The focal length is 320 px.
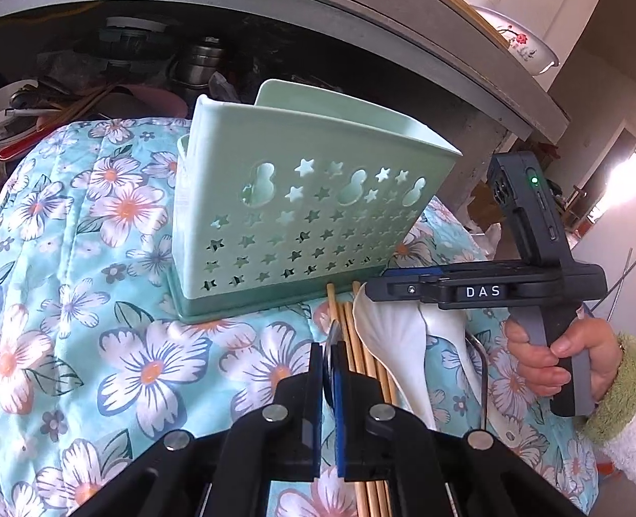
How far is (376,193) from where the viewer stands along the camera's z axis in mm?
197

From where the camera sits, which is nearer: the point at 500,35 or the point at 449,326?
the point at 449,326

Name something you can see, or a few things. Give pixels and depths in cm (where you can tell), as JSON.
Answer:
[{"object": "turquoise floral quilt", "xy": [70, 318], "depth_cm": 14.5}, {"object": "thin metal utensil", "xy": [333, 338]}]

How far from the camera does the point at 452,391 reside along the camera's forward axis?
0.221 metres

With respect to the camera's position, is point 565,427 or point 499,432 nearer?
point 499,432

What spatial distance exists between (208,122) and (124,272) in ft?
0.432

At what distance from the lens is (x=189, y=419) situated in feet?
0.479

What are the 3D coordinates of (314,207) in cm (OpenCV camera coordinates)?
(-0.2, -2.9, 18.0)

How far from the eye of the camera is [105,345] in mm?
148

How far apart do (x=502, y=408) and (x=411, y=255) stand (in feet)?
0.599

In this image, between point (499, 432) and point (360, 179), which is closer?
point (360, 179)

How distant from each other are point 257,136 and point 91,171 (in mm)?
215

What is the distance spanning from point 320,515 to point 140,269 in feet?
0.637

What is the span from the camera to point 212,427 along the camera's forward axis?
0.149 metres

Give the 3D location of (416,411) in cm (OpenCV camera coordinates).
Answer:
(6.8, 10.6, 19.2)

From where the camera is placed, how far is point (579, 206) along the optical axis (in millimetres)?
3324

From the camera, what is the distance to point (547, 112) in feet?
1.450

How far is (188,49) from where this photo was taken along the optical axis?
1.864ft
